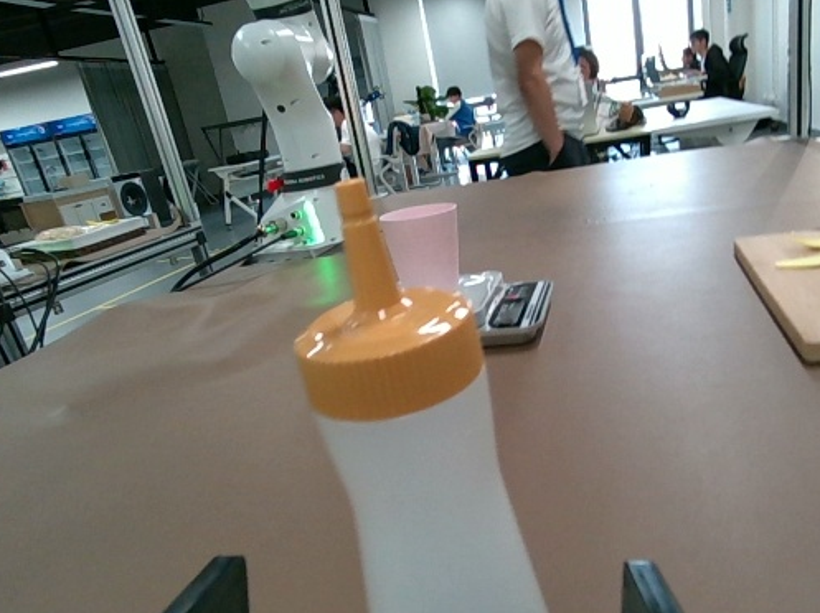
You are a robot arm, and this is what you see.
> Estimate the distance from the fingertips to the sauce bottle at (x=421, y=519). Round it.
2 centimetres.
